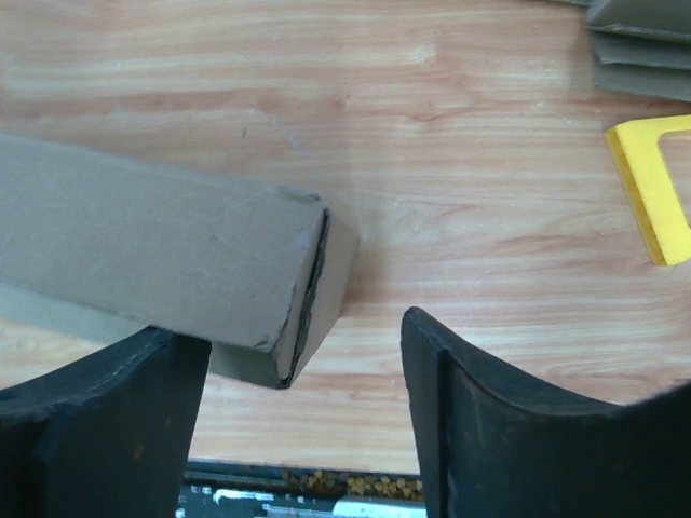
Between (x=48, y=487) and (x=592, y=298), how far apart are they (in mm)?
328

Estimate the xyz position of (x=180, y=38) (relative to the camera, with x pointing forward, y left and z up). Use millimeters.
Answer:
(336, 123, 164)

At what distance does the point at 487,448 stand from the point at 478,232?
0.274 m

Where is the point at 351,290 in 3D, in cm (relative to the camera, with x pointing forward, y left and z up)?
(32.8, -0.4, -2.2)

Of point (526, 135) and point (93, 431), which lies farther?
point (526, 135)

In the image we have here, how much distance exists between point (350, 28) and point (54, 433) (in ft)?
1.079

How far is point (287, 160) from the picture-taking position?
33.1cm

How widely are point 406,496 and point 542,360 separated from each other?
137 millimetres

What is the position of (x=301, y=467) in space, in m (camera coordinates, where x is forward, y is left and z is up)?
(0.336, 0.032, -0.152)

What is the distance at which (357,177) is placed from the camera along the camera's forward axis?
32.7cm

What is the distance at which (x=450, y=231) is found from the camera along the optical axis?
0.323 metres

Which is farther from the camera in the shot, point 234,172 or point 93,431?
point 234,172

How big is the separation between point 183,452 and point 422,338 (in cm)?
6.4

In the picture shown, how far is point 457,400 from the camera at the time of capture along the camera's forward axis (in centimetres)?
7.4

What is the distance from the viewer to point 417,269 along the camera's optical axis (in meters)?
0.325

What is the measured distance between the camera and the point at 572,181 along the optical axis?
12.49 inches

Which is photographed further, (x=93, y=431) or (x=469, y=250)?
(x=469, y=250)

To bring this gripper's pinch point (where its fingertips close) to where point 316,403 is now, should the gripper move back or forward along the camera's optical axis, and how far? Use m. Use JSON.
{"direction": "forward", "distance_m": 0.181}

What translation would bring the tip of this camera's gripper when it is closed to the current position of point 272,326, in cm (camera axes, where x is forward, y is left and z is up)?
(-3.4, 0.5, 0.0)

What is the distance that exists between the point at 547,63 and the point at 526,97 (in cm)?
2.7

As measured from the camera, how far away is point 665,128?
29.8 cm

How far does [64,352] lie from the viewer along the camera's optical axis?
0.344 m

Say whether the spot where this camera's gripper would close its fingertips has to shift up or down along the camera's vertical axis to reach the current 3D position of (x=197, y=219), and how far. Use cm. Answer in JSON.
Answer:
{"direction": "up", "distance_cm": 2.9}

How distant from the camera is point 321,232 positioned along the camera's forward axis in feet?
0.463

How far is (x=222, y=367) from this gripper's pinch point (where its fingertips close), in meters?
0.031
